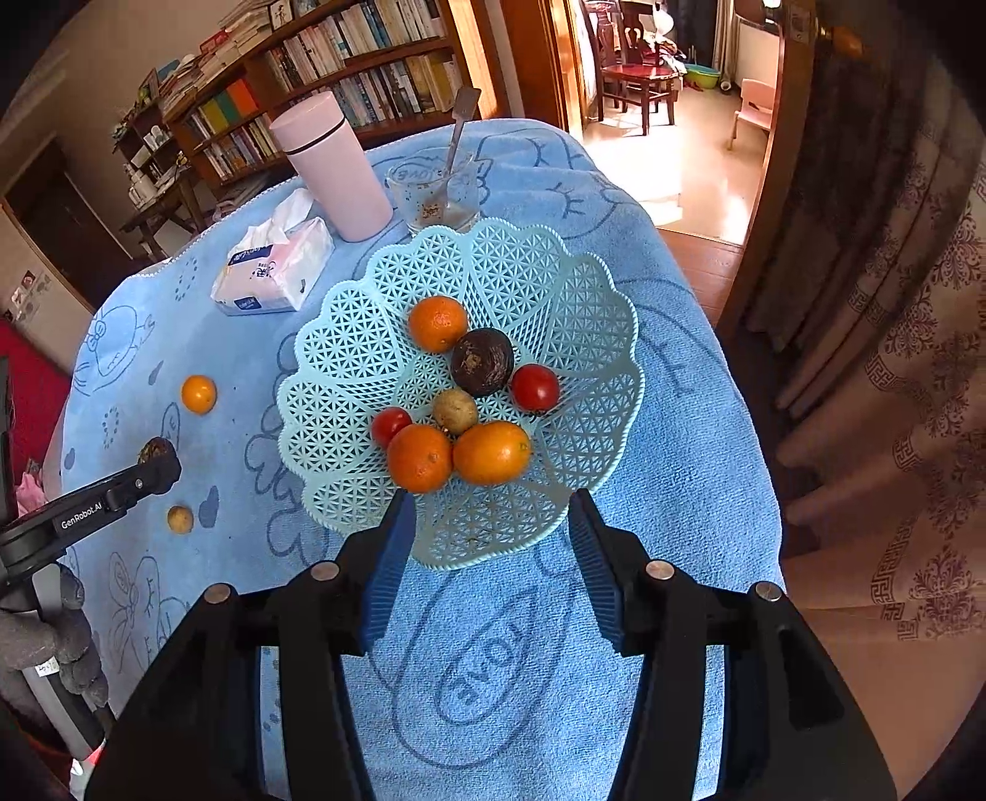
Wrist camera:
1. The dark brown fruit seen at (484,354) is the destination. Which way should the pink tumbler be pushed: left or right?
Right
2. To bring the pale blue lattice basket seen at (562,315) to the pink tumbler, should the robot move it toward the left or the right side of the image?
Left
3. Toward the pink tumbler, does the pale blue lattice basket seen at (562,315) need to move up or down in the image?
Up
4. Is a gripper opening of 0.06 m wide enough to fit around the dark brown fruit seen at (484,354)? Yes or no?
Yes
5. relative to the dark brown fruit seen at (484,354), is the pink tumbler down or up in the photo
Up
